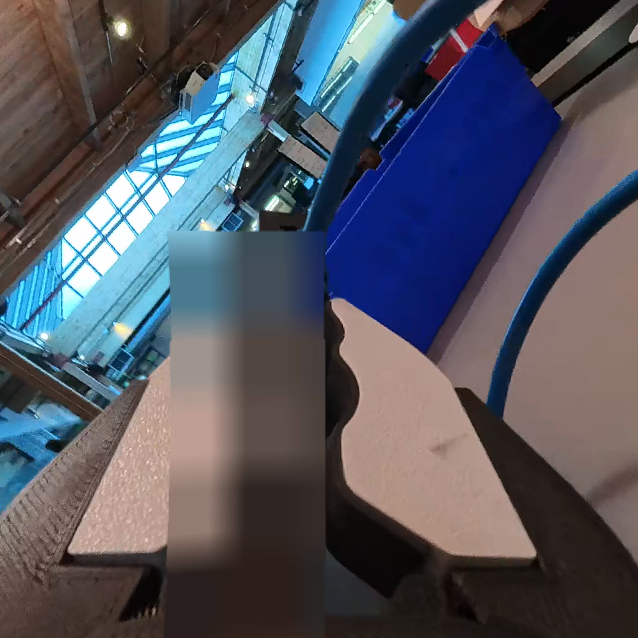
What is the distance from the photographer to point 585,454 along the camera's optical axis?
16.6 cm

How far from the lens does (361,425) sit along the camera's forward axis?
3.33 inches

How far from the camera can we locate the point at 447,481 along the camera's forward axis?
0.243 feet

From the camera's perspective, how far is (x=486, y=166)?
0.378 meters

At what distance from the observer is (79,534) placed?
0.064 meters

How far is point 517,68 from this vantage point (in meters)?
0.403

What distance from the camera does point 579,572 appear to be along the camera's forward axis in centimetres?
6.2

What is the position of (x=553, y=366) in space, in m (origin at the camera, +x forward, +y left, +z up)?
(0.211, -0.106, -0.023)

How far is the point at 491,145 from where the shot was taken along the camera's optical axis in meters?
0.382

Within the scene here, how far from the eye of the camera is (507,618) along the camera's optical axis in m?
0.056
